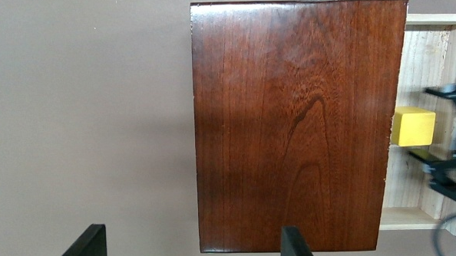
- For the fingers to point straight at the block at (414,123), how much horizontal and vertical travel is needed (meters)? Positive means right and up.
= [0.298, 0.038]
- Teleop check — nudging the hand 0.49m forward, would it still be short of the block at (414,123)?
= no
